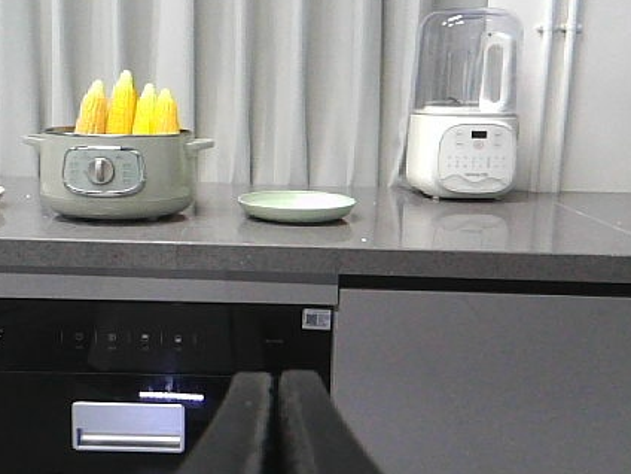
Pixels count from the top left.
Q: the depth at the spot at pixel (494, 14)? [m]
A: 1.425
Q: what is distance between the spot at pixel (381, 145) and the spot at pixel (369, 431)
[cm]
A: 73.9
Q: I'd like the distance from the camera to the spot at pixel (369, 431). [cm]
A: 108.1
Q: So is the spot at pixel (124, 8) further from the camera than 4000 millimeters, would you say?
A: No
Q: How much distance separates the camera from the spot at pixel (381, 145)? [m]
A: 1.635
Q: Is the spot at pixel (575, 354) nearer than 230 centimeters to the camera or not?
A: Yes
